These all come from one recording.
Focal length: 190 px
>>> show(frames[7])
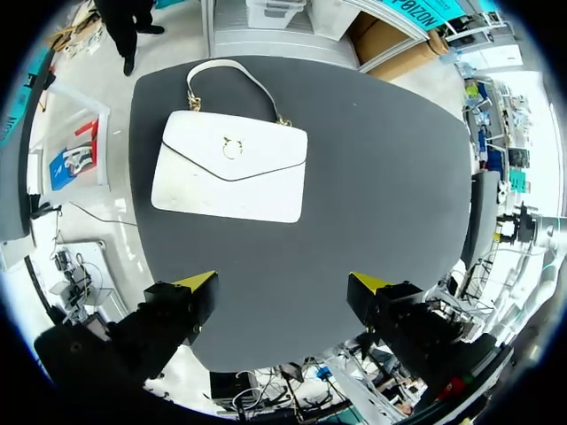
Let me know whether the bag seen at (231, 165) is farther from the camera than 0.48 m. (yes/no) no
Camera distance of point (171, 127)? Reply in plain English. 0.187 m from the camera.
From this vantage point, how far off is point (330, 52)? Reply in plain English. Roughly 0.899 m.
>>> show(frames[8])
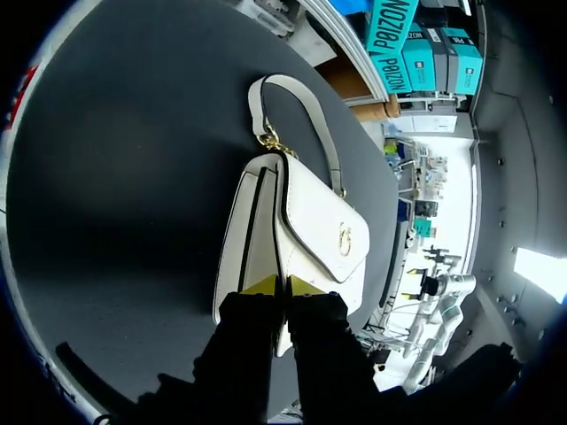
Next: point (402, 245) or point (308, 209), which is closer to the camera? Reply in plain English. Point (308, 209) sits closer.
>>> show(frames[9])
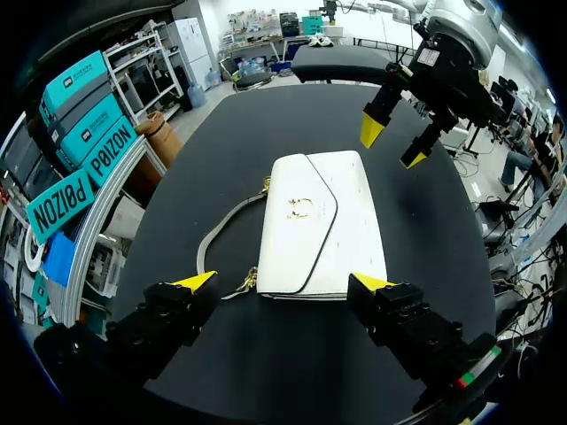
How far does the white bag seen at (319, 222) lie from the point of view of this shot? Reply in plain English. I'd say 0.205 m.
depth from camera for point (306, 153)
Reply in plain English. It's about 0.355 m away.
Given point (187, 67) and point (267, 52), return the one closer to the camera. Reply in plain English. Point (187, 67) is closer to the camera.
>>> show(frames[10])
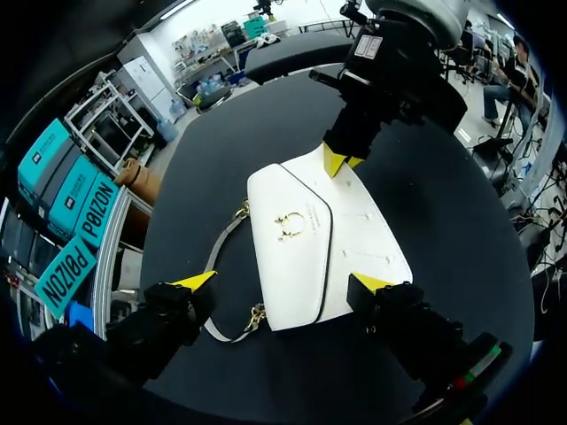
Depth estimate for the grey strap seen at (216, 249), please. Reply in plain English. Looks like 0.271 m.
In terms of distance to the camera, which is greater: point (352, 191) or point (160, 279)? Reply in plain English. Point (160, 279) lies farther out.
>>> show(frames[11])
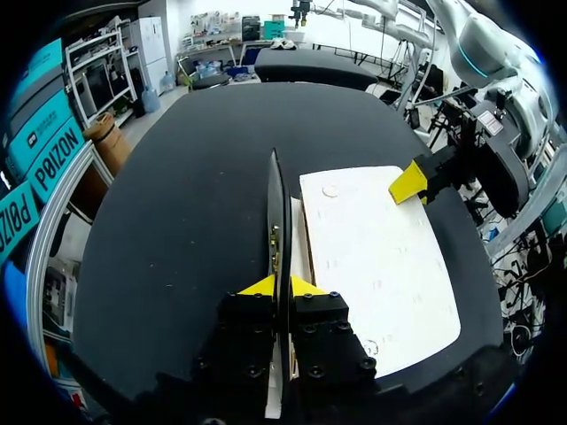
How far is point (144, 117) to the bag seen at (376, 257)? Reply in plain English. That's roughly 3.759 m.
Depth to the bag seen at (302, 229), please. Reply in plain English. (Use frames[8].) 0.113 m from the camera.
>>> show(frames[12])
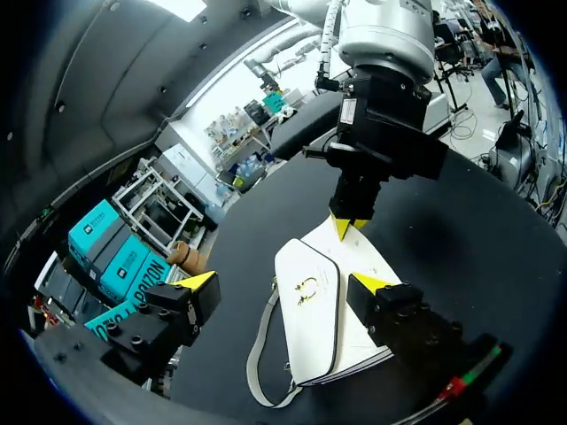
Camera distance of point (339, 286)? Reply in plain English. Around 0.165 m.
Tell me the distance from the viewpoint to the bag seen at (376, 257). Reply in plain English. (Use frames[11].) It's 0.140 m away.
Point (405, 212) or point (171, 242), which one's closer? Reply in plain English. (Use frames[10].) Point (405, 212) sits closer.
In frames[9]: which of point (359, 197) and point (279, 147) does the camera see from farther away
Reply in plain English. I think point (279, 147).
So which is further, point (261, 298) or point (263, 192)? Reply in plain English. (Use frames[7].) Looks like point (261, 298).
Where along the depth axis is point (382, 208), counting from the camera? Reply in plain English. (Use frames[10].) Depth: 0.217 m.
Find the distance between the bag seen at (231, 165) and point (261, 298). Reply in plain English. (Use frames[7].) Somewhere around 0.246 m.
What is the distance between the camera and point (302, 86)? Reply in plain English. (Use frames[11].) Around 0.511 m.
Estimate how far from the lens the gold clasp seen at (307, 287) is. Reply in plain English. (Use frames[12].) Somewhere near 0.192 m.
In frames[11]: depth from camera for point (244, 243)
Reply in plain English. Somewhere near 0.198 m.
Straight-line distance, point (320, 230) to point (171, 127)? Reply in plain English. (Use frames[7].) Just about 0.291 m.
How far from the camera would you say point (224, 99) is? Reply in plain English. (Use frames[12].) About 4.412 m.
